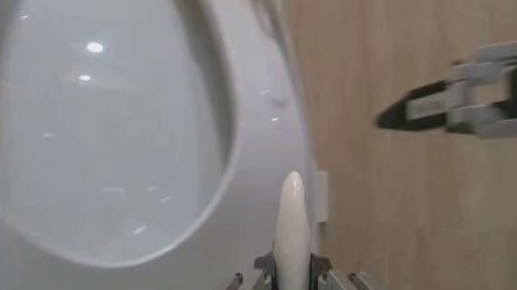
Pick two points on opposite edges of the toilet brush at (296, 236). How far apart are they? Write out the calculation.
Actual span ≈ 2.1 cm
Edges: (275, 236), (310, 236)
Apparent span = 310 - 275 = 35 px
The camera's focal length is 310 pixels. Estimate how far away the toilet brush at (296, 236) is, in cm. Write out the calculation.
Distance = focal length × actual span / apparent span = 310 × 2.1 / 35 = 18.6 cm
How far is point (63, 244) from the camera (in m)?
0.239
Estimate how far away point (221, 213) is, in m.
0.262
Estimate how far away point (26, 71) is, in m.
0.249
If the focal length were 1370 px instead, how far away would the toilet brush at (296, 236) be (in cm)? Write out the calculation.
Distance = focal length × actual span / apparent span = 1370 × 2.1 / 35 = 82.2 cm
